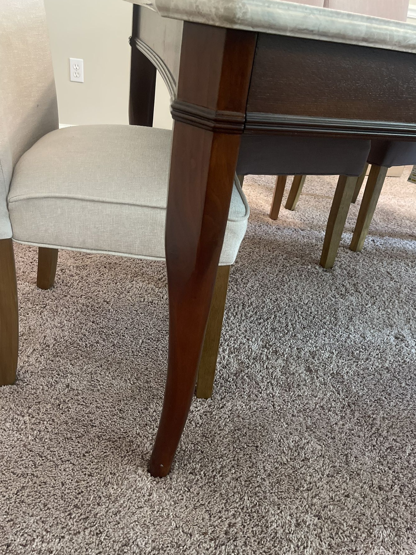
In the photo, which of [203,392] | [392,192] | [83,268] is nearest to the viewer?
[203,392]

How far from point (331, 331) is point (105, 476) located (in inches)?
29.7

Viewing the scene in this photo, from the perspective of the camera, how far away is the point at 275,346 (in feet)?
3.90

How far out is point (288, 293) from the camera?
1448mm

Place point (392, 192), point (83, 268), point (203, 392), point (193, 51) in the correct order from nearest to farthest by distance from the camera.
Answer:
point (193, 51) → point (203, 392) → point (83, 268) → point (392, 192)

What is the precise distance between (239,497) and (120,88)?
238cm

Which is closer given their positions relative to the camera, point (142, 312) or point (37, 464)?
point (37, 464)

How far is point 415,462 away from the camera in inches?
35.5

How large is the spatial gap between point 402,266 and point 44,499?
1.49 m

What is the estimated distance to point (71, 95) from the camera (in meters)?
2.55

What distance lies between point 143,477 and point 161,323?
470 mm

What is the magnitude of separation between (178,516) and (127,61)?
2406 mm

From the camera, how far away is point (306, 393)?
105cm

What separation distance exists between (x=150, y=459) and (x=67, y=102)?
2.33 m

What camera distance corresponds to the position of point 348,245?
72.7 inches

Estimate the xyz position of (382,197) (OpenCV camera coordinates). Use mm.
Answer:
(990, -455, 2493)

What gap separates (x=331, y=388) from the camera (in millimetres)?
1074

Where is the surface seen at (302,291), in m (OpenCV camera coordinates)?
(0.32, 0.05, 1.47)

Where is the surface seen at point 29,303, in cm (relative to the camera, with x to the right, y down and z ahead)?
(-49, 7, 123)

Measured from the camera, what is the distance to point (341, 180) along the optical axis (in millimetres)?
1513

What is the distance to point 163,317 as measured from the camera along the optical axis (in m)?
1.24

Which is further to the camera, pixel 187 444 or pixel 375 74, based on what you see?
pixel 187 444

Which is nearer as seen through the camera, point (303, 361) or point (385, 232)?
point (303, 361)
